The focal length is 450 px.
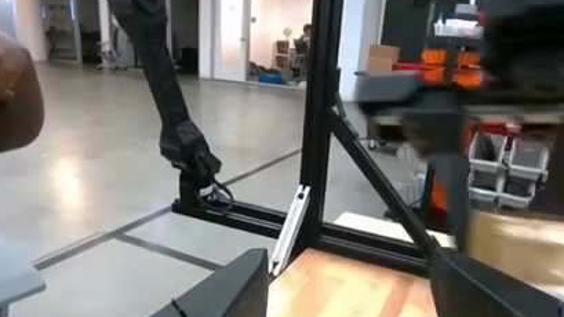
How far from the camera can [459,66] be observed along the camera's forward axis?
2.464 m

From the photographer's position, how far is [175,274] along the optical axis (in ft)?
7.447

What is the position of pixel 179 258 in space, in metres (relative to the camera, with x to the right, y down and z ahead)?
(-0.561, 0.556, 2.444)

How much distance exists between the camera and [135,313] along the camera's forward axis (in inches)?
76.32

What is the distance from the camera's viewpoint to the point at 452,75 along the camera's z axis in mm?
2477

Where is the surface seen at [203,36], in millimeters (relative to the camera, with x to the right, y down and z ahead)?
(-973, -1517, 5701)

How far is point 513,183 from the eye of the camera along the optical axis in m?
2.133

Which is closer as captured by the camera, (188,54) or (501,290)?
(501,290)

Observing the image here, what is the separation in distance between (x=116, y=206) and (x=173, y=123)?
250.8 centimetres

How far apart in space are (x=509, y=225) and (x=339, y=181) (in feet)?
10.848

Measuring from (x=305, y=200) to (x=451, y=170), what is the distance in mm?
509

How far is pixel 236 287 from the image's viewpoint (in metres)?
0.079

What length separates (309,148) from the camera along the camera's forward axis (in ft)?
2.319

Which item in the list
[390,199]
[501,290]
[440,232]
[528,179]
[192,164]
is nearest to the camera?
[501,290]

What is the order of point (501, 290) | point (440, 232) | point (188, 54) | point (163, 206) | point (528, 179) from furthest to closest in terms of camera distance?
point (188, 54)
point (163, 206)
point (440, 232)
point (528, 179)
point (501, 290)

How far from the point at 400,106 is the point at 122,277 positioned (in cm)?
226.2

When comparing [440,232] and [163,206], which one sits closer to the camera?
[440,232]

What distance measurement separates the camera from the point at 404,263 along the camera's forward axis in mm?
686

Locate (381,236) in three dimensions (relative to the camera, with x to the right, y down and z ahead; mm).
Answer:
(174, 136, 755)

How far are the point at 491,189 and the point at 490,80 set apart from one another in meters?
2.233

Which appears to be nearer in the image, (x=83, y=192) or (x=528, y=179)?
(x=528, y=179)

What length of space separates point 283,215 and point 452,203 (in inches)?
24.90

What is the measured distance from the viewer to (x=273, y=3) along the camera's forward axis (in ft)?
17.836
